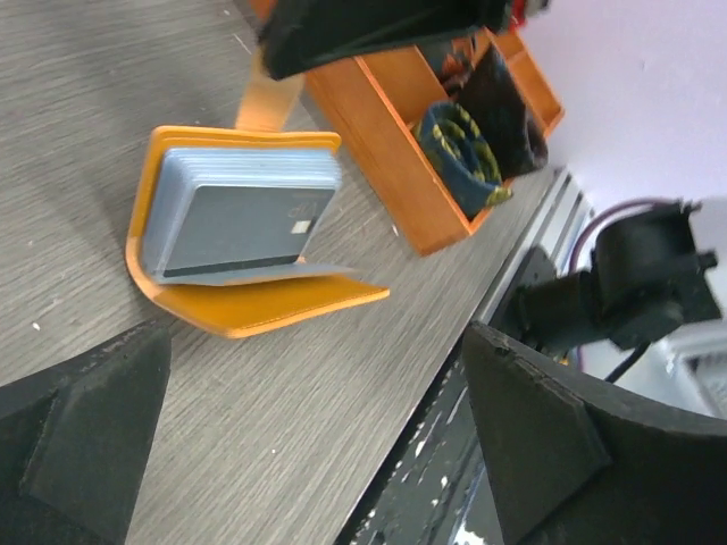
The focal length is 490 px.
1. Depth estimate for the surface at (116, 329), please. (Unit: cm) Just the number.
21.1
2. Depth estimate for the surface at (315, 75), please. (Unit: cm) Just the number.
35.4
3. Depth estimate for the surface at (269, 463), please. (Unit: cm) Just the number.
24.2
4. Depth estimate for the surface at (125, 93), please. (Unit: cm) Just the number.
25.5
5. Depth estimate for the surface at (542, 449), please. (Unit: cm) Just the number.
9.9
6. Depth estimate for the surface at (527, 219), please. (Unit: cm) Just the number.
54.9
